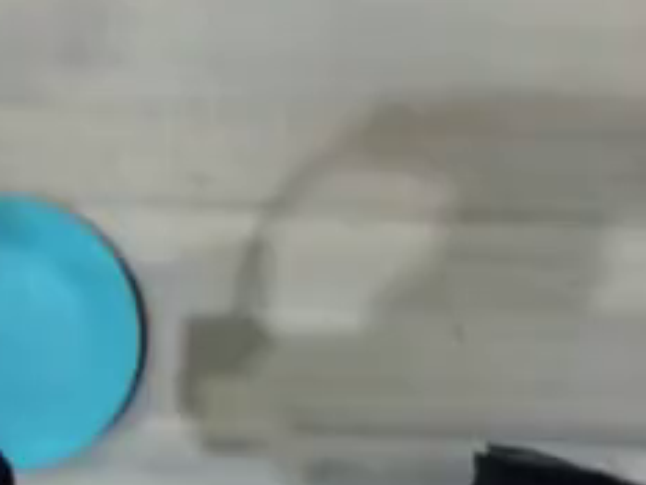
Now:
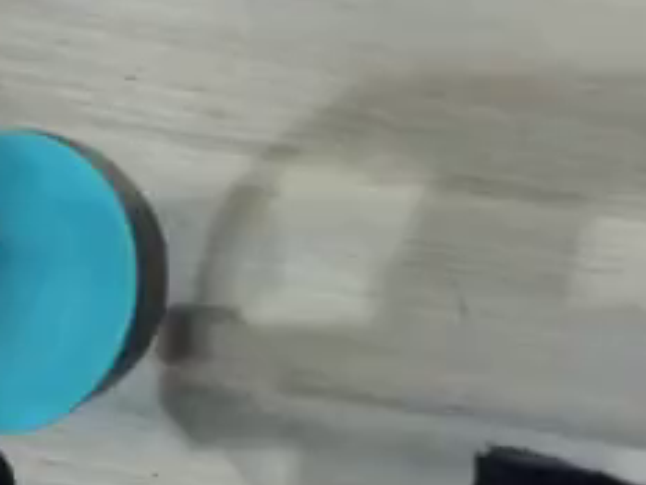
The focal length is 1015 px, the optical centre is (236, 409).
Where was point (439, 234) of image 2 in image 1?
[431, 262]
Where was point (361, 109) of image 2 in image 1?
[341, 153]
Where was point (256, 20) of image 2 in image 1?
[231, 81]
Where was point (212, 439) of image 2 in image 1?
out of view
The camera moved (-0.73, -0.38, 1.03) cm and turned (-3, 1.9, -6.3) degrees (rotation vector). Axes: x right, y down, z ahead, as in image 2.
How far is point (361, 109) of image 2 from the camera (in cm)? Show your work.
In image 1: (341, 153)
Lens distortion: small
Corrected for the turn = (341, 153) rotated by (3, -1.9, 6.3) degrees = (339, 108)
Disparity in x = 339 − 361 = -22 px
Pixels from centre = 339 − 236 = 103 px
Depth = (focal length × move right − pixels from centre × move ahead) ÷ disparity = (1015 × (-0.73) − 103 × 1.03) ÷ (-22) = (-740.95 − 106.09) ÷ (-22) = -847.04 ÷ (-22) = 38.5 cm
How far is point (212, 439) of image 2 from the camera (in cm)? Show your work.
In image 1: out of view, so can't triangulate
Depth by eye ≈ 41.9 cm
